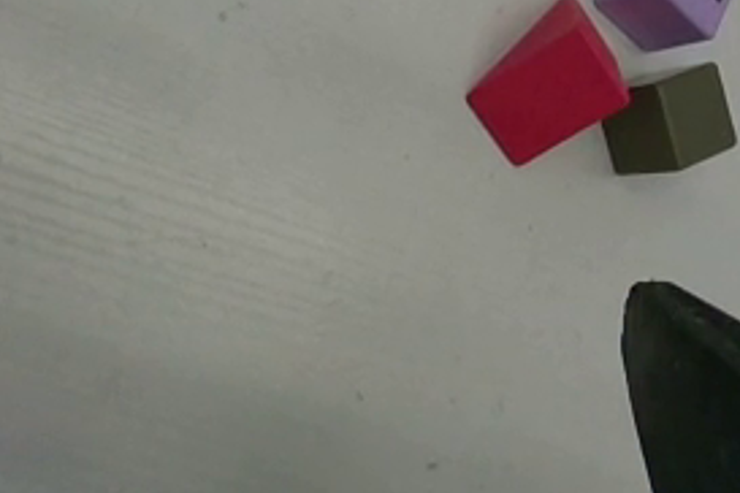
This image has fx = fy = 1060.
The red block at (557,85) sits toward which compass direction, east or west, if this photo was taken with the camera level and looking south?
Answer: west
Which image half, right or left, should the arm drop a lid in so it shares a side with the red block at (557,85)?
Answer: right
